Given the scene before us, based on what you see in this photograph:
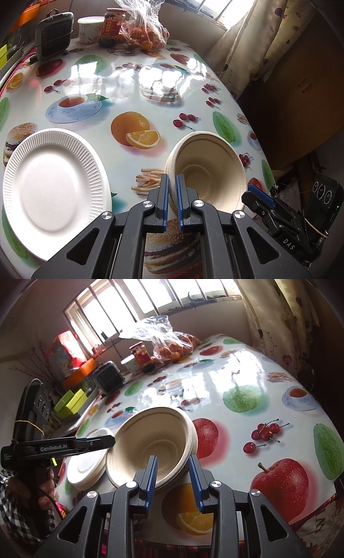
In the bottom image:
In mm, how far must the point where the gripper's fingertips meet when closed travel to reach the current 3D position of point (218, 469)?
72

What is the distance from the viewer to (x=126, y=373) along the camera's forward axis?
0.703 m

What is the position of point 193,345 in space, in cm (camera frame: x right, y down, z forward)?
(9.0, -33.7, 48.4)

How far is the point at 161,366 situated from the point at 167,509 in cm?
52.6

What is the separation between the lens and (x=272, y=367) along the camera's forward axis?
22.7 cm

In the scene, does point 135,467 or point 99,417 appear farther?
point 99,417

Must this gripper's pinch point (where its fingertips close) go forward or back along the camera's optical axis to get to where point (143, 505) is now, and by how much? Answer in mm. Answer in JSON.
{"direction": "back", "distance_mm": 66}

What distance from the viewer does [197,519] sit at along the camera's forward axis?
4.91 inches

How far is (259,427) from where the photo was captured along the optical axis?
6.61 inches

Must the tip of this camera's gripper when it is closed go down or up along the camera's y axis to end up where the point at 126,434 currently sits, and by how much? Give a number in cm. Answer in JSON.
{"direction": "up", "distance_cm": 2.1}

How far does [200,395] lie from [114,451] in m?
0.205

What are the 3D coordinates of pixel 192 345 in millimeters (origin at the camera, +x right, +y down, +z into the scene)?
(89, -333, 483)

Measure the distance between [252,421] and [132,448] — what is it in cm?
19.5

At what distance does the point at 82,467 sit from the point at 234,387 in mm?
398

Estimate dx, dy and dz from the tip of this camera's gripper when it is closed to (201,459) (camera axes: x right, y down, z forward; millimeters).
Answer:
(41, 13, 52)

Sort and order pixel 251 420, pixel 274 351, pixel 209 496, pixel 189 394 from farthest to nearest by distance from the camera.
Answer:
pixel 274 351
pixel 189 394
pixel 251 420
pixel 209 496

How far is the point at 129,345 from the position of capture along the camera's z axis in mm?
695

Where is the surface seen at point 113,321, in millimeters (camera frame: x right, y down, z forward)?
(-363, -647, 579)

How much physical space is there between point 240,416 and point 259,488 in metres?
0.121

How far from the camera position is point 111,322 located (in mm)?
574

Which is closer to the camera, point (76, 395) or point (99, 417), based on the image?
point (99, 417)

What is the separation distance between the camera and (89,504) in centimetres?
5.3

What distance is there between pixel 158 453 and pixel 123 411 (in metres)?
0.235

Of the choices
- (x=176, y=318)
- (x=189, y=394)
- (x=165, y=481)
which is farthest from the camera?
(x=176, y=318)

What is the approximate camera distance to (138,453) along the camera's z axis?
20.2cm

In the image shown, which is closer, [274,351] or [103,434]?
[103,434]

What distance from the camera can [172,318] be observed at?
55.1cm
